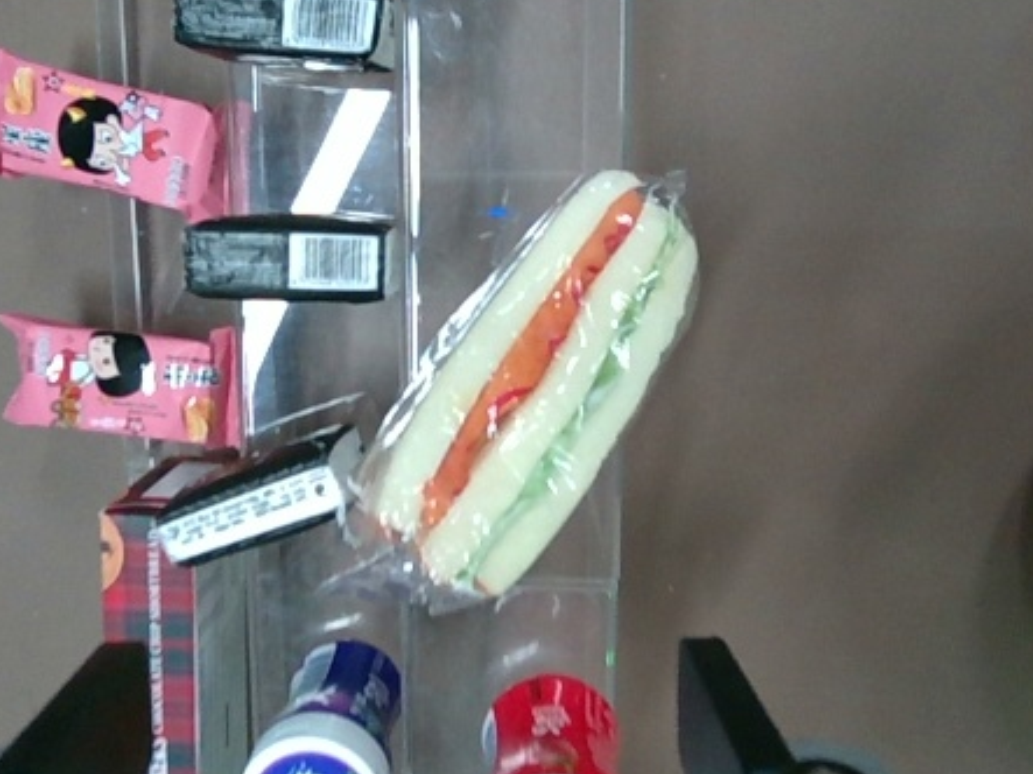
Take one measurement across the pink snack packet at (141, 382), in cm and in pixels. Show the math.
Physical size ≈ 9.9 cm
Edge pixels: (22, 374), (236, 389)
Size in the image = √((236 - 22)² + (389 - 374)²) = 215 px
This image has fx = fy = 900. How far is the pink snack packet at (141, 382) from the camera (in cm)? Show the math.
Distance = focal length × physical size / size in the image = 900 × 9.9 / 215 = 41.4 cm
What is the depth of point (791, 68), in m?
0.441
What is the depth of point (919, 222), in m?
0.448
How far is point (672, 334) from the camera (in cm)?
27.5
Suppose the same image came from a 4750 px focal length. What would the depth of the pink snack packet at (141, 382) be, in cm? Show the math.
Distance = focal length × physical size / size in the image = 4750 × 9.9 / 215 = 218.7 cm
